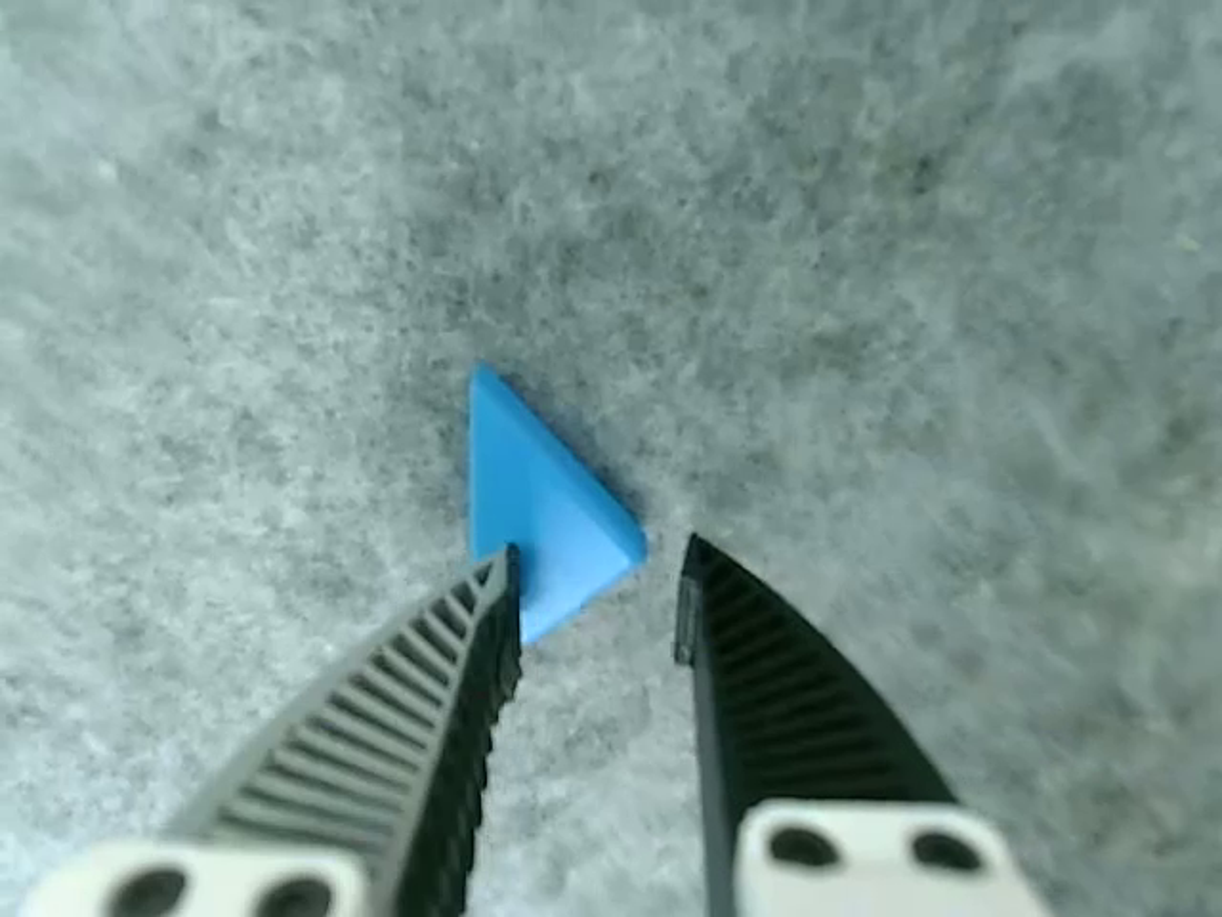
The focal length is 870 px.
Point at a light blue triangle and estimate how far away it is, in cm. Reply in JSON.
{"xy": [537, 501], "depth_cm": 11.1}
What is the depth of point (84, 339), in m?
0.107
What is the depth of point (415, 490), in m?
0.116
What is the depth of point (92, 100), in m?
0.096
